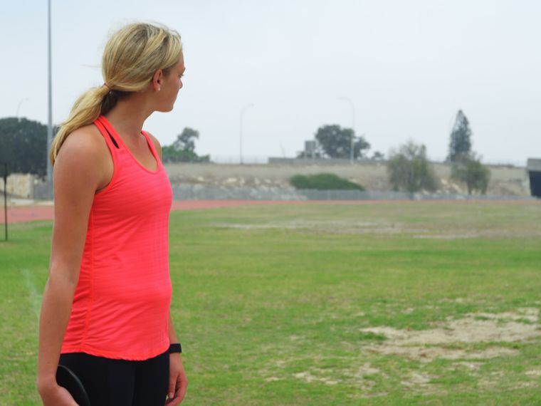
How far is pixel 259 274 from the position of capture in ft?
52.7

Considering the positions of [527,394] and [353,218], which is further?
[353,218]

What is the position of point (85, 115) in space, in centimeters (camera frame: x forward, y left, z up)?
(258, 52, 25)

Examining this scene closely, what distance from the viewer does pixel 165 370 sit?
2.84 metres

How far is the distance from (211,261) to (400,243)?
26.6ft

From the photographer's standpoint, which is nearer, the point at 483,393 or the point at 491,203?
the point at 483,393

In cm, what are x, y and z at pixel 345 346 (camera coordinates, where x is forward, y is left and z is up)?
(907, -75, -143)

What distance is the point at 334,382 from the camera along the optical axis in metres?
7.42

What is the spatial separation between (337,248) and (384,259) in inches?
148

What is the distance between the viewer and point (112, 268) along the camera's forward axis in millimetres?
2564

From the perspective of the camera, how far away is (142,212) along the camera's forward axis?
2592 mm

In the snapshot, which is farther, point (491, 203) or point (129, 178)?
point (491, 203)

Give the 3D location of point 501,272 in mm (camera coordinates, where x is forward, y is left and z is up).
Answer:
(16469, -4168, -1252)

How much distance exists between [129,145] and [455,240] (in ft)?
80.7

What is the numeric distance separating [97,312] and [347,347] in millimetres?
6669

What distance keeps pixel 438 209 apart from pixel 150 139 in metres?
54.6

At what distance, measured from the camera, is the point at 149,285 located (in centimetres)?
263

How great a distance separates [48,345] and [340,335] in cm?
741

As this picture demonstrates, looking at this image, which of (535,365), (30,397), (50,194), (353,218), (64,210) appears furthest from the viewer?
(50,194)

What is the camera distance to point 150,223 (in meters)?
2.63

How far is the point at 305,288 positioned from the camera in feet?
45.8

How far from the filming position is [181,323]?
34.4 ft

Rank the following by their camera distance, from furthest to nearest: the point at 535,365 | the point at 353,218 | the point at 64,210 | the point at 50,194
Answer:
the point at 50,194 > the point at 353,218 > the point at 535,365 > the point at 64,210
